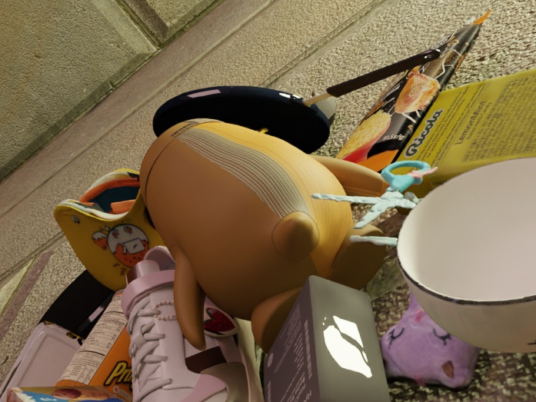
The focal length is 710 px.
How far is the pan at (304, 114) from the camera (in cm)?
73.9
